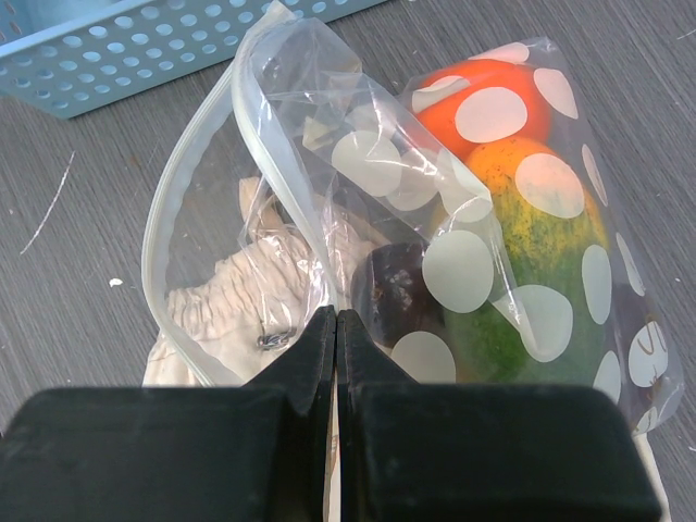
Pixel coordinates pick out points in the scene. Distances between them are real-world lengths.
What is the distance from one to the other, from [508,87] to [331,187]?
93 millimetres

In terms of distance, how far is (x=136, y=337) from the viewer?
11.08 inches

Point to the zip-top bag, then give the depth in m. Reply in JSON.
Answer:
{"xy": [327, 143], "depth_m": 0.161}

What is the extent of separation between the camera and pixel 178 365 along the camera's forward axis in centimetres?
23.8

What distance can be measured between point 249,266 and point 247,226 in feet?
0.13

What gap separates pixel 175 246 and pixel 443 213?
7.74 inches

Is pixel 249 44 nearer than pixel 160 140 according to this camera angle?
Yes

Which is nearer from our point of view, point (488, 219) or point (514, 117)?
point (488, 219)

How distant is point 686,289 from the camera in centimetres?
25.8

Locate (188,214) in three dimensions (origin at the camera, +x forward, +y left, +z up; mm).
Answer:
(285, 103, 34)

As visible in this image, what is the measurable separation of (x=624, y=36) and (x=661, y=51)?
2.5cm

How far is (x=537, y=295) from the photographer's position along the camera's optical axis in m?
0.14

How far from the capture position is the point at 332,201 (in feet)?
0.52

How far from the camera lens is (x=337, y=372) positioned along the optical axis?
3.73 inches

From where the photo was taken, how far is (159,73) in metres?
0.28

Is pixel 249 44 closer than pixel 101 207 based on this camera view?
Yes

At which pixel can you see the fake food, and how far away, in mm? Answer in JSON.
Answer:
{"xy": [549, 233], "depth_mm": 151}

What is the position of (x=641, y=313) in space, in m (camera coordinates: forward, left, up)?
(0.187, -0.132, -0.021)

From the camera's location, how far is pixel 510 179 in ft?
0.52
